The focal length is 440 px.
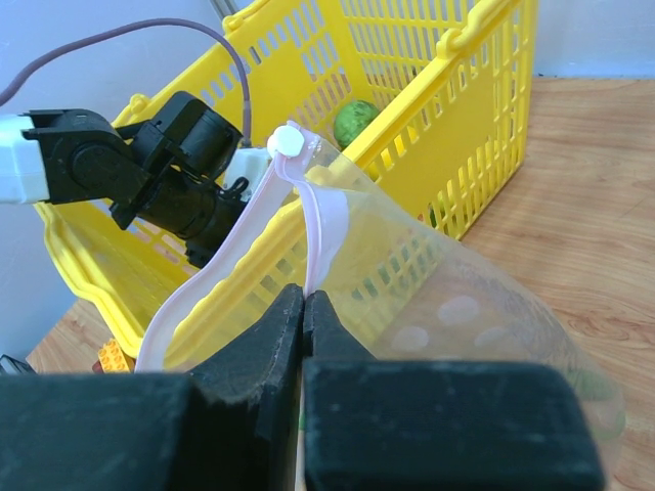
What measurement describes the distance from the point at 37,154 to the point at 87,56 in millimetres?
487

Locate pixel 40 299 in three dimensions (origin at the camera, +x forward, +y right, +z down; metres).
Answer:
(0.734, -0.487, 0.091)

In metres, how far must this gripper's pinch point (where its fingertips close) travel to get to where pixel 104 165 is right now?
0.27

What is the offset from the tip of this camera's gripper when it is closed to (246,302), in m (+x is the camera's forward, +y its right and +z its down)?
(0.129, -0.044, 0.019)

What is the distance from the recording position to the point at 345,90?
0.64 metres

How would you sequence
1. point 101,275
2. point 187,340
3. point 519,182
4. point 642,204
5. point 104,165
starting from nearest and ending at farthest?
1. point 187,340
2. point 101,275
3. point 104,165
4. point 642,204
5. point 519,182

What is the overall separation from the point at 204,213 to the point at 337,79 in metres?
0.31

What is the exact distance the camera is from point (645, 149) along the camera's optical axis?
18.62 inches

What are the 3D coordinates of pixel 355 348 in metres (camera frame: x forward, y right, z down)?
(0.093, 0.006, 0.022)

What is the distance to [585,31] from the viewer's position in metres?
0.54

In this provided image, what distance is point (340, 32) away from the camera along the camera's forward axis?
1.916ft

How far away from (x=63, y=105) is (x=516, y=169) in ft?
2.23

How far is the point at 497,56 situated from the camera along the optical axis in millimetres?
365

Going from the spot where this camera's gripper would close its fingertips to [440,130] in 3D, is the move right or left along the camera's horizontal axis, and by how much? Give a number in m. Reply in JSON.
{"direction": "right", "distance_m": 0.099}

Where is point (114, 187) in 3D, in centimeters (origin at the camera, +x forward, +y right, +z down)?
(36.1, -17.7, -4.8)

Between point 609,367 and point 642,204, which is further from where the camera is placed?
point 642,204

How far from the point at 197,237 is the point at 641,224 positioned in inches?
17.32

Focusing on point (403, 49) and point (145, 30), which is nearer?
point (403, 49)

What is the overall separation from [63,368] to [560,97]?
787 mm

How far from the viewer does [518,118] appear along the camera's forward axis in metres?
0.45

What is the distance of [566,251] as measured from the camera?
1.444 ft

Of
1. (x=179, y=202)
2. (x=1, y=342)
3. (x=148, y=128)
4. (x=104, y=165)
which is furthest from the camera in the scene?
(x=1, y=342)

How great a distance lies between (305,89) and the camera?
59.2 cm

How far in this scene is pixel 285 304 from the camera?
12.6 cm

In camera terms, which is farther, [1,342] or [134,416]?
[1,342]

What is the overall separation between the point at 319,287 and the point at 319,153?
0.06m

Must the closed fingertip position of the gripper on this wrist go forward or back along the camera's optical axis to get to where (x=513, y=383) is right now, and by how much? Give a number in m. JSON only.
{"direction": "back", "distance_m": 0.116}
